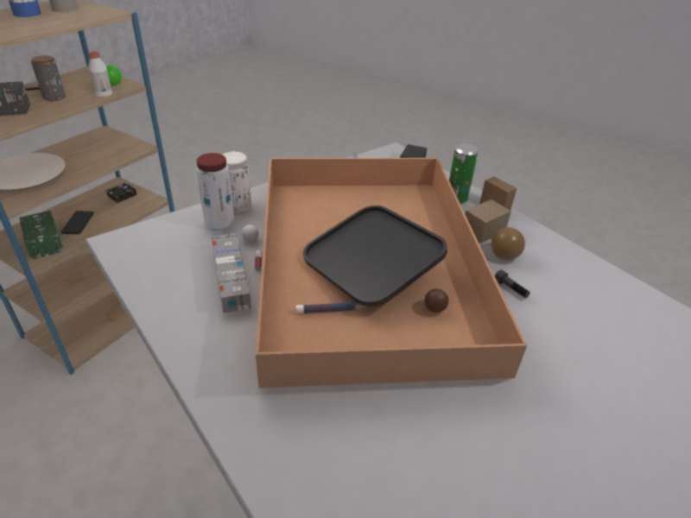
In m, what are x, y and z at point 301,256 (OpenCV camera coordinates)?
(-0.089, -0.004, 1.029)

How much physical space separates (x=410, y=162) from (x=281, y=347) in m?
0.603

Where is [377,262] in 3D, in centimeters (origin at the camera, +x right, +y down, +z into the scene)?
(6.1, 0.6, 96.5)

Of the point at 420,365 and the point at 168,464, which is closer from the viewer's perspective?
the point at 420,365

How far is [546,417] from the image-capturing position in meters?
0.758

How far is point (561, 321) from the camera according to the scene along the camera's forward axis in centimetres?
91.8

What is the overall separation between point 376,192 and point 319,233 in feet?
0.717

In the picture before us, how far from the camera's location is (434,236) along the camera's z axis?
971 mm

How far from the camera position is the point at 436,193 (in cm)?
123.8

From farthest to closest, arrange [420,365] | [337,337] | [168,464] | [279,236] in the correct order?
[168,464]
[279,236]
[337,337]
[420,365]

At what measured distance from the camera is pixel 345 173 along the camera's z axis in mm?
1237

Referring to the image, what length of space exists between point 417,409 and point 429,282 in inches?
11.42

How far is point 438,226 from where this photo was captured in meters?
1.134

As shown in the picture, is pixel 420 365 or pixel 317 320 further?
pixel 317 320

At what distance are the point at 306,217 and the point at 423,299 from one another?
34.3 cm

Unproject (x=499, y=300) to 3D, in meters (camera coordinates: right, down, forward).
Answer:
(0.257, 0.070, 0.859)

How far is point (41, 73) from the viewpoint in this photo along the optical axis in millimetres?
1556

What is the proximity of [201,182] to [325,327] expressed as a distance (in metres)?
0.395

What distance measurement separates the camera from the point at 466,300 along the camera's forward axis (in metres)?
0.948

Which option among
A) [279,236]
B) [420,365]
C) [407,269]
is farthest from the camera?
[279,236]

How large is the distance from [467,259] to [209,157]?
21.66 inches

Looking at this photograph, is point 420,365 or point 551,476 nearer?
point 551,476

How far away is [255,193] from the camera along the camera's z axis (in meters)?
1.215
